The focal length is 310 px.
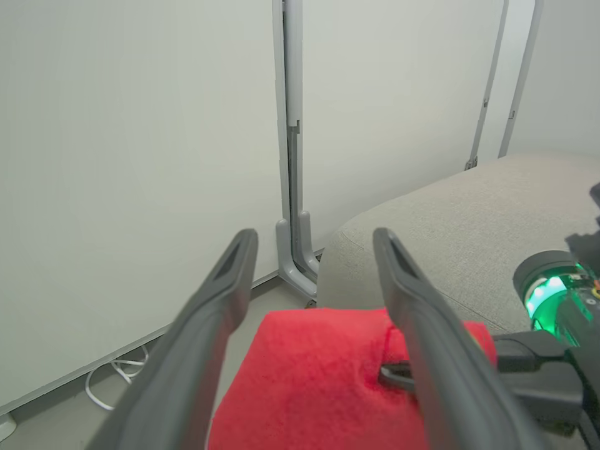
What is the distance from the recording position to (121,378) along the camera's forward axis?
0.72 metres

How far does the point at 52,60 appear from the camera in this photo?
458mm

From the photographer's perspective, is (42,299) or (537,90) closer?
(42,299)

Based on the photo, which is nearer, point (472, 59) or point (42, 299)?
point (42, 299)

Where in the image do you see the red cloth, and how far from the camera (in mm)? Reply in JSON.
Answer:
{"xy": [311, 375], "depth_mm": 147}

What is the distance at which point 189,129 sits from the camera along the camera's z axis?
0.62m

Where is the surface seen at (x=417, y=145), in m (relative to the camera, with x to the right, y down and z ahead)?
(0.456, -0.307, 1.139)

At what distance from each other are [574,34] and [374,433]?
5.007 feet

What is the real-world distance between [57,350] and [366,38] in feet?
3.33

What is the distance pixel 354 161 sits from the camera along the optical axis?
95.6 centimetres

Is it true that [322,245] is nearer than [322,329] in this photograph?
No

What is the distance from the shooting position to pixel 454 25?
0.99 meters

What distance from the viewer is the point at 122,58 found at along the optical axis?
510 millimetres

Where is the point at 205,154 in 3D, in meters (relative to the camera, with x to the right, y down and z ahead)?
(-0.200, -0.152, 0.660)

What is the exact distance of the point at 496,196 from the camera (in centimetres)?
63.7

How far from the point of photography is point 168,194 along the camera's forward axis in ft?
2.11

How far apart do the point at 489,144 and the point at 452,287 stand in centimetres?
130.7

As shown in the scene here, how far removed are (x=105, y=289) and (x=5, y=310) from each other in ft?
0.50
